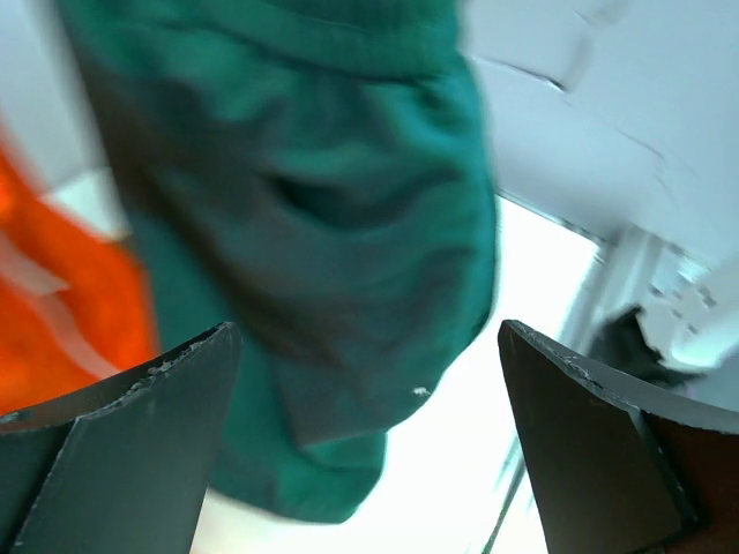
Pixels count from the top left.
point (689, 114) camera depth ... 22.2 inches
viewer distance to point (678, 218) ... 25.9 inches
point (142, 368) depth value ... 4.0 inches
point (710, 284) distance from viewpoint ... 14.5 inches
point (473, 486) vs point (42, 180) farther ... Point (42, 180)
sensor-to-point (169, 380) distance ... 3.8 inches
